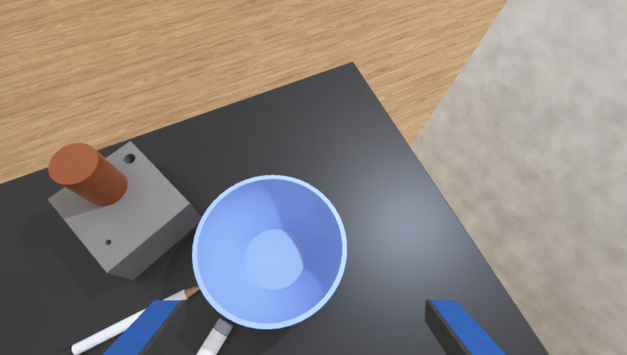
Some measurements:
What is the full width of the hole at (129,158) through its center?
1.1 centimetres
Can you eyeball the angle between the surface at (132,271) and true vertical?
0°
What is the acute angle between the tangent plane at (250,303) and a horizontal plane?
61°
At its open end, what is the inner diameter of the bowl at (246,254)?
12.7 centimetres
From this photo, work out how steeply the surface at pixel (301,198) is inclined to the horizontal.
70°
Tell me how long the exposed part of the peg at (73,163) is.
5.4 centimetres
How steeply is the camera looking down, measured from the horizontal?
66°
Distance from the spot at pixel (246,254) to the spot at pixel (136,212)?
11.5 centimetres
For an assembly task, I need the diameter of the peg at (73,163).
3.9 centimetres
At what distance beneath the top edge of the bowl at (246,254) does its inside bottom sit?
6.6 centimetres
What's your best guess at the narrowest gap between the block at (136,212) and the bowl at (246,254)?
2.8 centimetres
